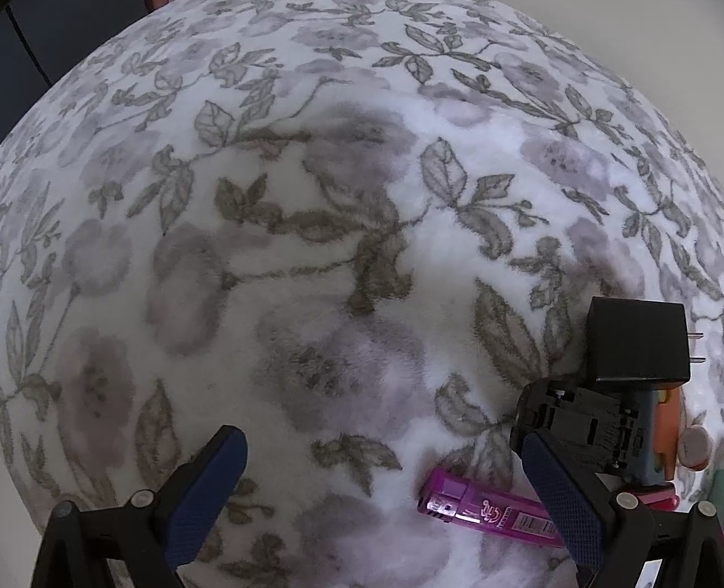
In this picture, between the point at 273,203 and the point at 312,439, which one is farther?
the point at 273,203

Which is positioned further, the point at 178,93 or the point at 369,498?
the point at 178,93

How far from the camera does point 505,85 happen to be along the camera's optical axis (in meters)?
0.20

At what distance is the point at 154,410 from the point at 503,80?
12.36 inches

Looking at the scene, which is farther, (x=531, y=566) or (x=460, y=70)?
(x=460, y=70)

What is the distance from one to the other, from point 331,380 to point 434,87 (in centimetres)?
20.0

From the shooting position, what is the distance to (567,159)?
6.93 inches

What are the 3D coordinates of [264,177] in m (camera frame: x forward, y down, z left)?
(0.161, -0.061, 0.051)

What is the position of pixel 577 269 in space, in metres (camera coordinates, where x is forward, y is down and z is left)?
(0.152, -0.016, -0.116)

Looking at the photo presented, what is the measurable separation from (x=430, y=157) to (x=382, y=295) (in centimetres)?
8.6

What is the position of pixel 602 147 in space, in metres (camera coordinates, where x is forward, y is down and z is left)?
(0.191, -0.123, -0.184)

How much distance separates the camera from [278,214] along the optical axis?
6.03 inches

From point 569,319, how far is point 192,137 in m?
0.24

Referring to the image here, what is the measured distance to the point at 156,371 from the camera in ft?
0.41

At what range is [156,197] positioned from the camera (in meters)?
0.16

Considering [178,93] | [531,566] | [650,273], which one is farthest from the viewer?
[178,93]

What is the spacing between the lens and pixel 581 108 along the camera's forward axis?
0.21 metres

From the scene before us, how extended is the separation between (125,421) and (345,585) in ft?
0.40

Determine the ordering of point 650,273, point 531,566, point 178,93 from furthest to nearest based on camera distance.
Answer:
point 178,93 → point 650,273 → point 531,566

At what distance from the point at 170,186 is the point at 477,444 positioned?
0.20 meters

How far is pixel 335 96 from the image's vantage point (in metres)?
0.18

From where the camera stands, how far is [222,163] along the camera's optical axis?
0.538 ft

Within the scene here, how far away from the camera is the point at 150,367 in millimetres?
126
